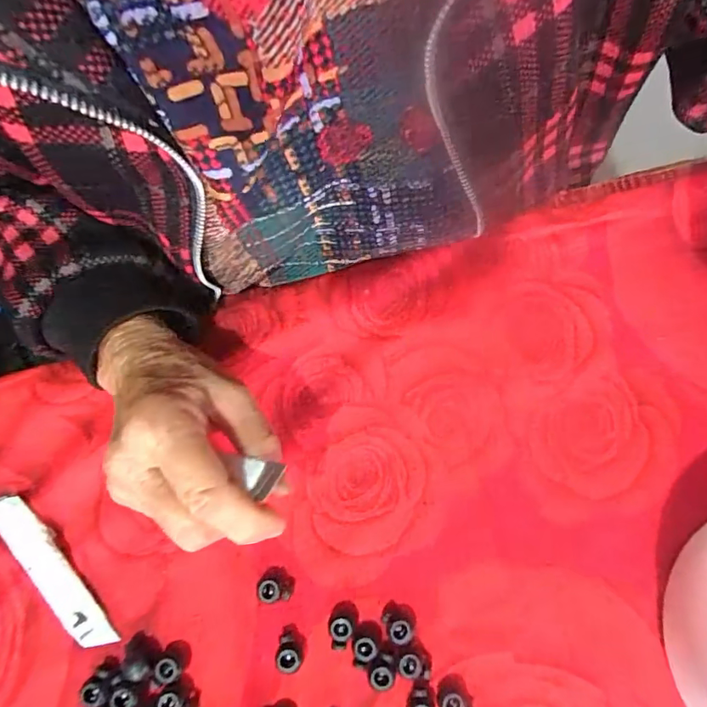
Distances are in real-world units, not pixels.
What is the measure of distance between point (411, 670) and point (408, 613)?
2.7 cm

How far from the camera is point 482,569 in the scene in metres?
0.272

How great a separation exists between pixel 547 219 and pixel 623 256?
5.6cm

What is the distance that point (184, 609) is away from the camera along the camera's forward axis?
269 mm

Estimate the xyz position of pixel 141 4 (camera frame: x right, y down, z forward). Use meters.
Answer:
(-0.067, -0.110, 0.157)

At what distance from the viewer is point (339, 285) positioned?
30.7 centimetres

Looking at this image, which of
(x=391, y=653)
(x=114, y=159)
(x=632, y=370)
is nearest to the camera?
(x=114, y=159)

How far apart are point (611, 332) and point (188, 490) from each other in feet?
0.871

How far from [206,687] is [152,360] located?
0.180 meters

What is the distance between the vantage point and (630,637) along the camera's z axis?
0.257 meters

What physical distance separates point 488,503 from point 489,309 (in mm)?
122

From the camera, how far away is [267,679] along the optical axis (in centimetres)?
26.1

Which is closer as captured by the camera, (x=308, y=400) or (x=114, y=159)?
(x=114, y=159)

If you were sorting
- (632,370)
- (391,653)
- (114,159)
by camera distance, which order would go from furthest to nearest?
(632,370) > (391,653) > (114,159)

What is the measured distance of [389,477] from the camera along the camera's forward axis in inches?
11.38

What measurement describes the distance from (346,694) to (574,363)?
23.7 centimetres

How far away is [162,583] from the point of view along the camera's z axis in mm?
273

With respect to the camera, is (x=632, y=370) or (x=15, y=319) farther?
(x=632, y=370)

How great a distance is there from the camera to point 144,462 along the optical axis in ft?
0.669

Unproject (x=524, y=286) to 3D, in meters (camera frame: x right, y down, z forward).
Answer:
(0.114, -0.044, 0.312)

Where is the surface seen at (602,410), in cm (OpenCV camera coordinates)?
(15.8, 3.6, 29.3)

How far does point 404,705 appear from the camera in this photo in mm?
257
